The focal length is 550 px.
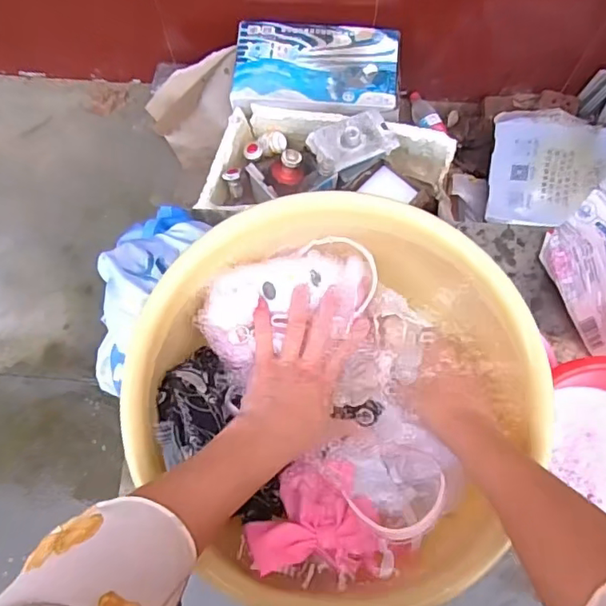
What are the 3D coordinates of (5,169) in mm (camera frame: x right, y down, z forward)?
(-937, -420, 1727)

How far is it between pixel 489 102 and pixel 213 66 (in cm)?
85.5

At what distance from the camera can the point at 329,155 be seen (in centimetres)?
130.7

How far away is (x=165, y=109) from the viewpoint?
5.524 ft

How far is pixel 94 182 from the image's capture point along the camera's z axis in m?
1.727

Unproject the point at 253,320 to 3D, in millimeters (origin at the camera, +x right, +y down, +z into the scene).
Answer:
(-49, 18, 547)

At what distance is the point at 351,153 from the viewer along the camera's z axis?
1.306 meters

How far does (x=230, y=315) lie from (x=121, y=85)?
154.5 cm

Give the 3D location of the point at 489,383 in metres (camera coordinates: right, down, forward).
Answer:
(0.176, 0.076, 0.516)

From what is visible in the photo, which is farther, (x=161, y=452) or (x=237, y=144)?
(x=237, y=144)

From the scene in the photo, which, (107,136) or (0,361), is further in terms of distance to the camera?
(107,136)

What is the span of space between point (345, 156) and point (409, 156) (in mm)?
249

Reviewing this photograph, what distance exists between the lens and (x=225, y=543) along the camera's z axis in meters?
0.468

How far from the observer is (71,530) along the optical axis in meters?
0.369

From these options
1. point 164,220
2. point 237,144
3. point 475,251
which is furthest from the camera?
point 237,144

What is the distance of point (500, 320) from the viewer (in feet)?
1.714

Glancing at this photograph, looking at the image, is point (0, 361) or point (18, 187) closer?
point (0, 361)

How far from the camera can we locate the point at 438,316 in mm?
546

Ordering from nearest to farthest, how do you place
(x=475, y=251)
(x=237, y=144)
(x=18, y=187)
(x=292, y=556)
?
(x=292, y=556)
(x=475, y=251)
(x=237, y=144)
(x=18, y=187)

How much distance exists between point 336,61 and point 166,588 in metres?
1.387

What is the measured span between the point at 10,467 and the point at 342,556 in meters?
1.260

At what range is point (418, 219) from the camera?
0.549m

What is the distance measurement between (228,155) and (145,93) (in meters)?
0.577
